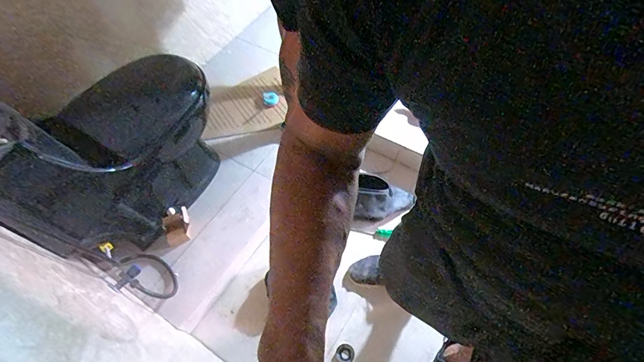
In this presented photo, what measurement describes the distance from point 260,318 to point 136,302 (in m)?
0.412

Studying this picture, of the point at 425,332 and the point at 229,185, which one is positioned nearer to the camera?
the point at 425,332

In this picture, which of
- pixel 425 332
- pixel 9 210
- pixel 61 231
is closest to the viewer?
pixel 9 210

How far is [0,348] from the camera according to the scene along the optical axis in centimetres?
31.2

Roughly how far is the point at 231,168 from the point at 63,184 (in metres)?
0.626

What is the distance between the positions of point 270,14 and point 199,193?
125.7cm

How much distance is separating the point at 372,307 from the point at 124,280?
2.585 ft

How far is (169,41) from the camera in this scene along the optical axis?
155.9 centimetres

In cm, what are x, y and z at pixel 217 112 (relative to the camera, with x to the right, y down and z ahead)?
(-45.5, -29.7, 162.3)

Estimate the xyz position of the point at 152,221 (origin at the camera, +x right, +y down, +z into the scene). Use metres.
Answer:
(-0.584, 0.140, 1.287)

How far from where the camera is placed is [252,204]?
142.4cm

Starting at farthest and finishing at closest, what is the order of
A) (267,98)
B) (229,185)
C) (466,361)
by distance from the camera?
(267,98) → (229,185) → (466,361)

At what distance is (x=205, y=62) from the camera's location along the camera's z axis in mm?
1825

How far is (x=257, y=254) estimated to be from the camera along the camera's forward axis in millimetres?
1394

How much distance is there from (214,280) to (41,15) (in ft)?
3.169

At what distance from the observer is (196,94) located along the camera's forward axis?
119.7cm

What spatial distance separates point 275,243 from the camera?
39.6cm

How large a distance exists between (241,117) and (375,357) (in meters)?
1.125

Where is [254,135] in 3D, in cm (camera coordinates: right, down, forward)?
(-29.1, -19.6, 161.2)

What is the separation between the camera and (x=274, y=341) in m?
0.340

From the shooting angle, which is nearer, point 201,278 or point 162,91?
point 162,91

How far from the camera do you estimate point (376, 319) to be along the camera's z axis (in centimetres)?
126.1

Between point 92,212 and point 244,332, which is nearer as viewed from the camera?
point 92,212
